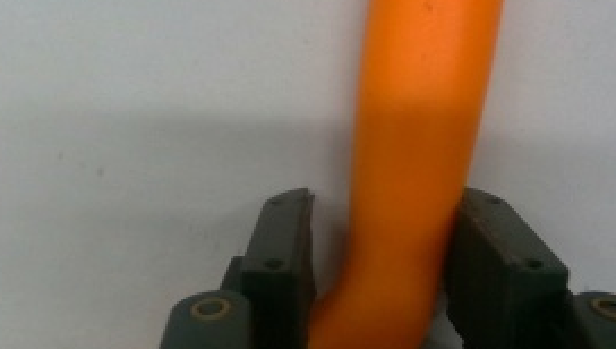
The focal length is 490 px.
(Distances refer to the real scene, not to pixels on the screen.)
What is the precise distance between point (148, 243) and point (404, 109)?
2.45 inches

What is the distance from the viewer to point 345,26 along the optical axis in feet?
0.34

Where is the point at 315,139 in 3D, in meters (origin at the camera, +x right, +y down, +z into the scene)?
(0.002, -0.007, 0.105)

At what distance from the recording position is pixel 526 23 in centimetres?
10.1

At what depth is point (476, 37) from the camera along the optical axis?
87 millimetres

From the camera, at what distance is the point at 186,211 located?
0.354ft

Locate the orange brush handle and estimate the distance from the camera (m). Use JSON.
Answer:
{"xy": [424, 123], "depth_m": 0.086}

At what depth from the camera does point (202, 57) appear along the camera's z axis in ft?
0.35

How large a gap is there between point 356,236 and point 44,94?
7.3 cm

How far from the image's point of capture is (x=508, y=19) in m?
0.10

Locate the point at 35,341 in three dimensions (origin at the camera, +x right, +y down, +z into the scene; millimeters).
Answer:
(-61, 37, 111)

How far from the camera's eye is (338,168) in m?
0.11

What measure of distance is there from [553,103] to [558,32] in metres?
0.01

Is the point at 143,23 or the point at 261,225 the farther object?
the point at 143,23

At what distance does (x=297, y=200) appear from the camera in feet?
0.33

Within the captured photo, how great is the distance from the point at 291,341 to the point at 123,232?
5.6cm

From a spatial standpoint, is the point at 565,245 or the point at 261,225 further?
the point at 565,245
